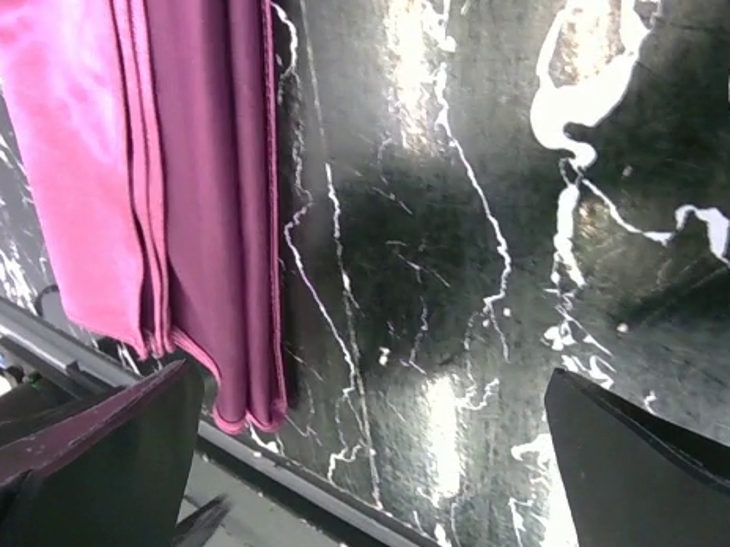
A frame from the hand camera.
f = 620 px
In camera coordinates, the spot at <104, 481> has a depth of 9.7 centimeters.
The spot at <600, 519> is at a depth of 11.2 centimeters.
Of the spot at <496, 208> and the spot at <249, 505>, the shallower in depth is the spot at <496, 208>.
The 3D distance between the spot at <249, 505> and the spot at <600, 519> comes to 28.4 centimeters.
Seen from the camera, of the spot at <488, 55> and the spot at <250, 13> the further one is the spot at <250, 13>.
